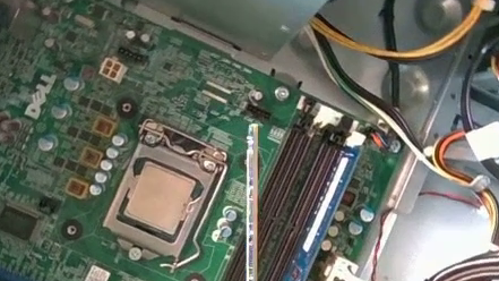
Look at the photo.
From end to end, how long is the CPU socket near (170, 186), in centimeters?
7.0 cm
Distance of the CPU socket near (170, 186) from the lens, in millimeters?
248 mm
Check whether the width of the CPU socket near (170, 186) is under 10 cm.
yes
